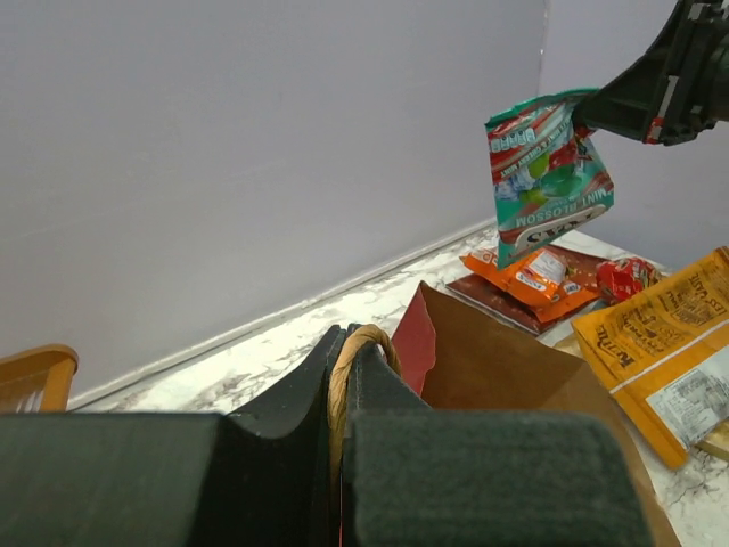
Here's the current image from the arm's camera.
1. From this vantage point, how far off is the small red packet at <625, 277>?
57.6 centimeters
2. Calculate the distance from the spot at <213, 88> to the small red packet at <625, 277>.
57.5 centimeters
3. I'd like the distance from the camera to the spot at <574, 400>.
26.7 centimeters
4. How far away does the spot at <213, 88> sit from the point where this was shot?
54.7 centimeters
5. What's the distance to the spot at <261, 115> from the camera position?
59.5 centimeters
6. Estimate how far from the lens the spot at <65, 276> is.
54.1 centimeters
